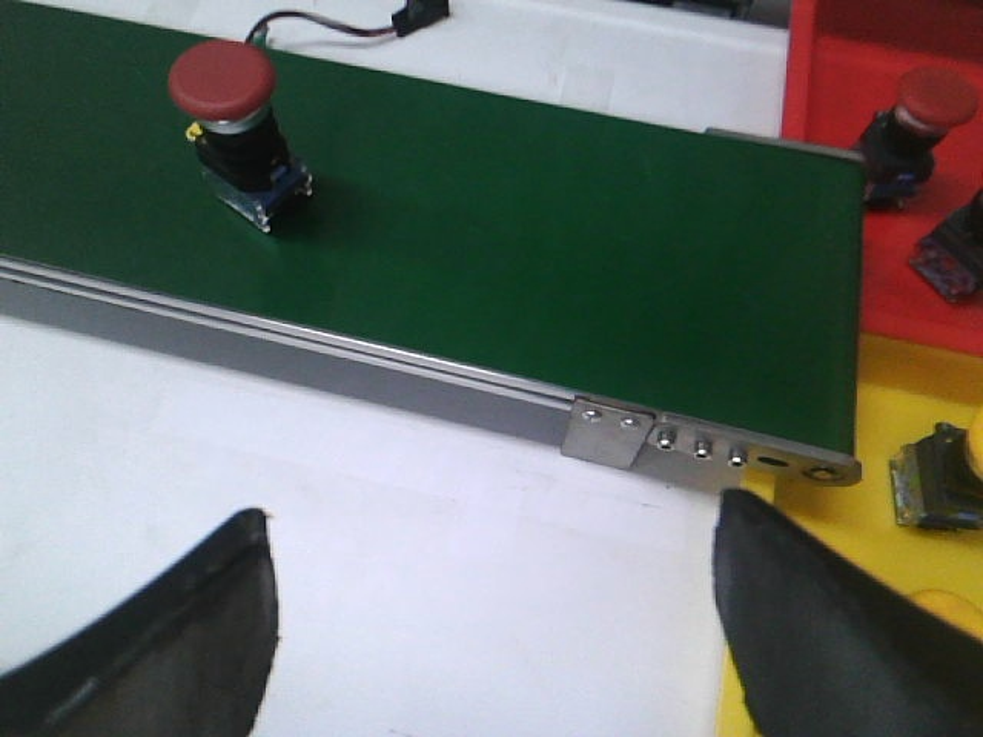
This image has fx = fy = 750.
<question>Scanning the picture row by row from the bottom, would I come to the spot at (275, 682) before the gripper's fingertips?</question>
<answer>Yes</answer>
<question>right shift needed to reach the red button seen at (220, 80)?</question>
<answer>No</answer>
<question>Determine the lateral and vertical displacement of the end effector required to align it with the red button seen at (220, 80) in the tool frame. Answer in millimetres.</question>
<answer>left: 102, up: 66</answer>
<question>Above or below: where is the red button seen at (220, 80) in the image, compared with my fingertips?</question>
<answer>Above</answer>
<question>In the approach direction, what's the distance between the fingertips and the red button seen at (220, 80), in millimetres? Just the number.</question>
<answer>198</answer>
